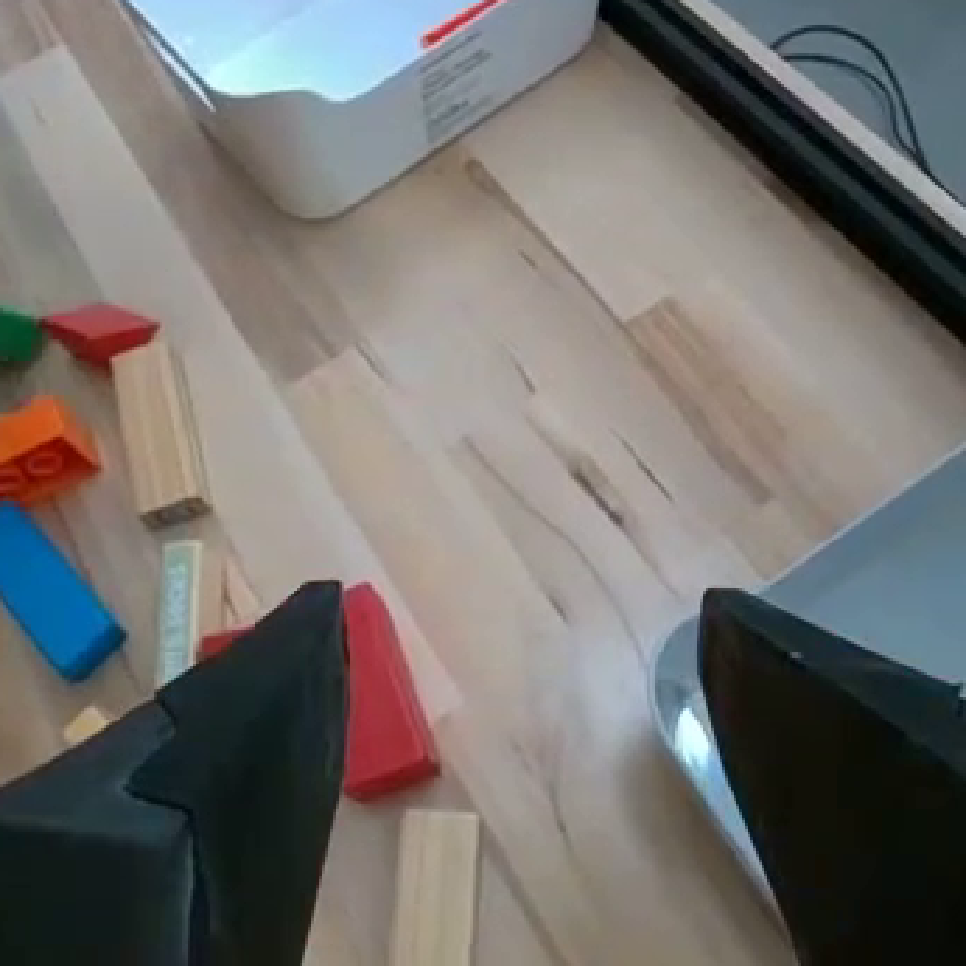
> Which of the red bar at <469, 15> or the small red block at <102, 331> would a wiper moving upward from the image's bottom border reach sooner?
the small red block
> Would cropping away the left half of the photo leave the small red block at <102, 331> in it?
no
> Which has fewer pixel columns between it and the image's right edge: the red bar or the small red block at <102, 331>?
the red bar
